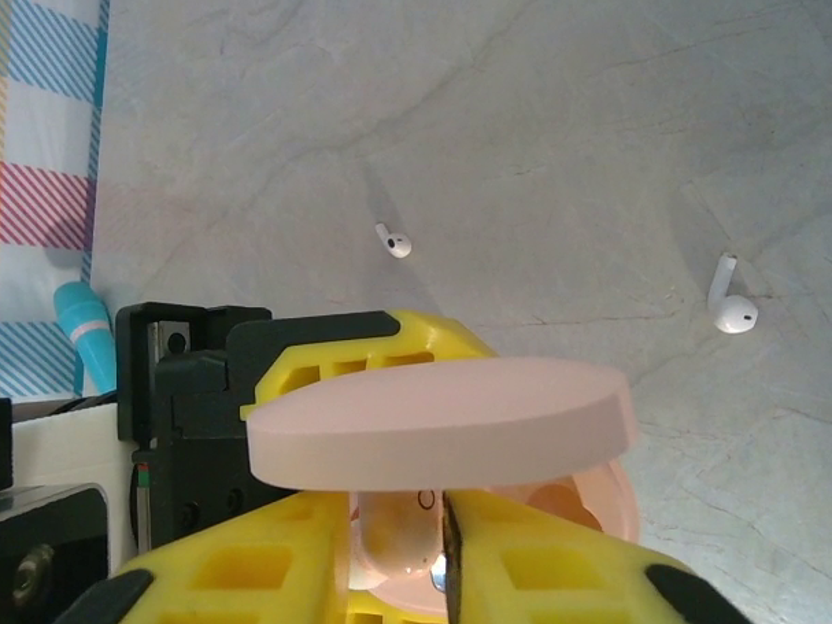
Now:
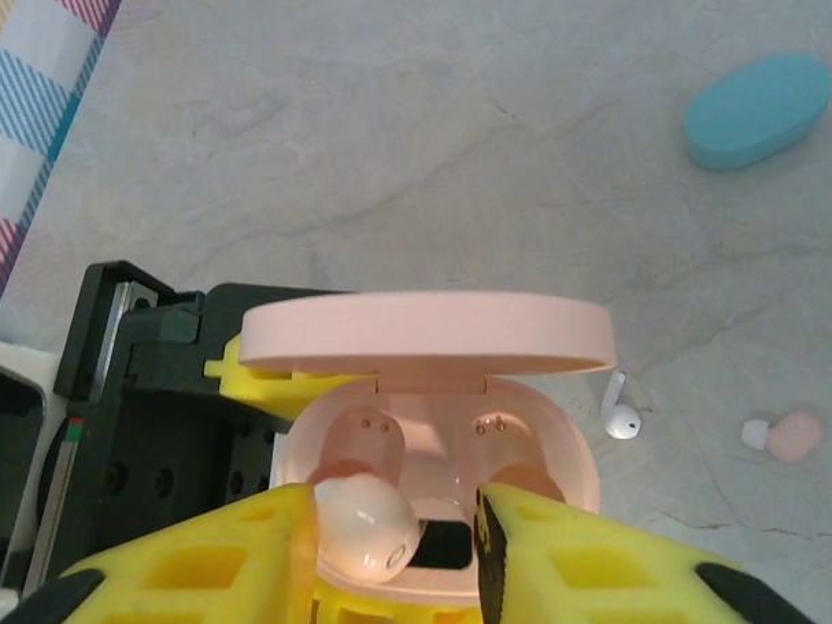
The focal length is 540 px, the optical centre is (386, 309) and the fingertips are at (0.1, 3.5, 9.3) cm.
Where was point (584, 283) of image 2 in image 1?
[679, 153]
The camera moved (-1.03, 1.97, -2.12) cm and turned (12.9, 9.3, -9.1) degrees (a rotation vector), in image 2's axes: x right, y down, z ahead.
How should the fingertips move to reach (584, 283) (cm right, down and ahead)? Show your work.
Match in image 1: (679, 153)
Lens distortion: small
With the camera's turn undone = (679, 153) rotated by (-12.9, -9.3, 9.1) degrees = (577, 321)
Shift in y = 321 − 283 = 38 px
Pixels from centre = 321 − 309 = 12 px
Depth = (focal length × move down − pixels from centre × move ahead) / shift = (540 × 1.97 − 12 × (-2.12)) / 38 = (1063.8 − (-25.44)) / 38 = 1089.24 / 38 = 28.7 cm
Right of the camera = (x − centre x) × depth / focal length = (584 − 386) × 28.7 / 540 = 10.5 cm
Down from the camera = (y − centre y) × depth / focal length = (283 − 309) × 28.7 / 540 = -1.4 cm
From the fingertips = (right, down, depth) − fingertips = (10.5, -1.4, 28.7) − (0.1, 3.5, 9.3) = (10.4, -4.9, 19.4) cm
Between the fingers? no
